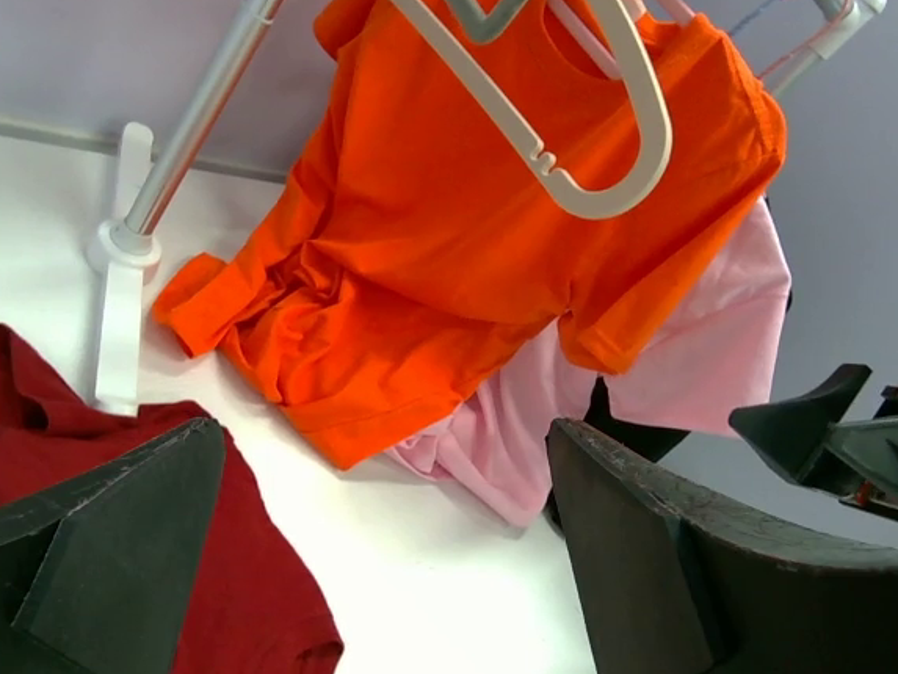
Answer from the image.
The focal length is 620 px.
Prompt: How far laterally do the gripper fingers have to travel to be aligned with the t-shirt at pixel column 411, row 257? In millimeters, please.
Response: 11mm right

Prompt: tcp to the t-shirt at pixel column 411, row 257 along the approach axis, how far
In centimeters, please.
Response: roughly 34.0cm

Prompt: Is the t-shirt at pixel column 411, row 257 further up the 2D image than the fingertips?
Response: yes

